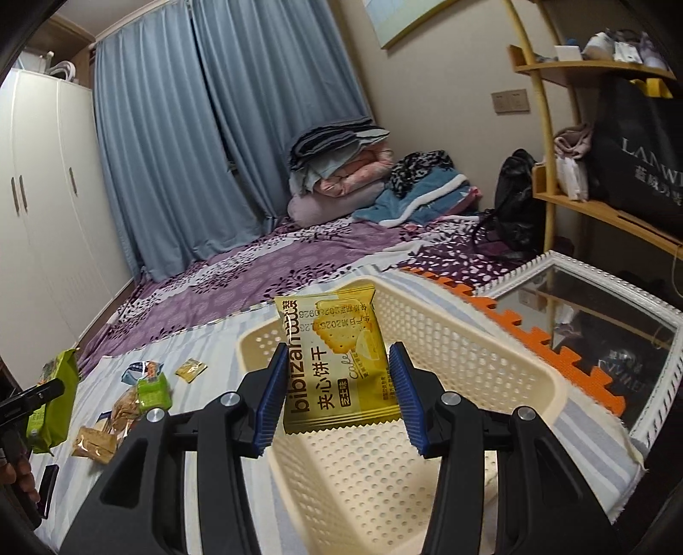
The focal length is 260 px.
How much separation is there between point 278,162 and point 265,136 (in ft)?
0.676

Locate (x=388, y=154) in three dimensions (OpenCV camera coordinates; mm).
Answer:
(257, -686, 1287)

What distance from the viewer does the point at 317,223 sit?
141.2 cm

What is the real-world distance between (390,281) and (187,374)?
472 mm

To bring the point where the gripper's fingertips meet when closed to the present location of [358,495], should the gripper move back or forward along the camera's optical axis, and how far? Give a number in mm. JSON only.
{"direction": "forward", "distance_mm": 56}

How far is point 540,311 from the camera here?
13.17 inches

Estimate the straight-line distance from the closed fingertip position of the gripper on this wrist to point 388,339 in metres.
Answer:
0.240

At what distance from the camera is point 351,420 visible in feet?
0.339

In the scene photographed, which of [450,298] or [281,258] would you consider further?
[281,258]

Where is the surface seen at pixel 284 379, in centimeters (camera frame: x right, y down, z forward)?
(-2.3, 4.0, 10.1)

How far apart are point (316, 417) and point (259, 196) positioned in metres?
1.576

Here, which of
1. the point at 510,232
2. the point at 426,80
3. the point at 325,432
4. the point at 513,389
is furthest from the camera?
the point at 426,80

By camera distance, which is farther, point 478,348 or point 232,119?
point 232,119

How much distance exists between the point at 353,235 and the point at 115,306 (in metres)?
1.409

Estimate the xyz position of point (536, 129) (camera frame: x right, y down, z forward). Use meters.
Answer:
(0.670, -0.519, 0.597)

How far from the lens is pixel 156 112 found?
1.077m

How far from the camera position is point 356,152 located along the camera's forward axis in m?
1.241

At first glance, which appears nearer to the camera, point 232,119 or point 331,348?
point 331,348

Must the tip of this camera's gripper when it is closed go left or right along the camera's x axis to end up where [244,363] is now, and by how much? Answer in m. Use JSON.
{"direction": "left", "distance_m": 0.101}

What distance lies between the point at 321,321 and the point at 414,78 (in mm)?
1481

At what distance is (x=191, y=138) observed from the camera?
123.2cm

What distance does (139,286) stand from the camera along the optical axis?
1.347 m

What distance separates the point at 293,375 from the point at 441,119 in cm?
134.7

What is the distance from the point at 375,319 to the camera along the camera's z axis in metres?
0.127

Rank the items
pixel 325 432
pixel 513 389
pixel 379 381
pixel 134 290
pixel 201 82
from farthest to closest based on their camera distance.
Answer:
pixel 134 290 → pixel 201 82 → pixel 325 432 → pixel 513 389 → pixel 379 381

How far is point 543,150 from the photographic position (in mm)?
613

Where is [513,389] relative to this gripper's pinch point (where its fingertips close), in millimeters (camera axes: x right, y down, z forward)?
(142, 53, 41)
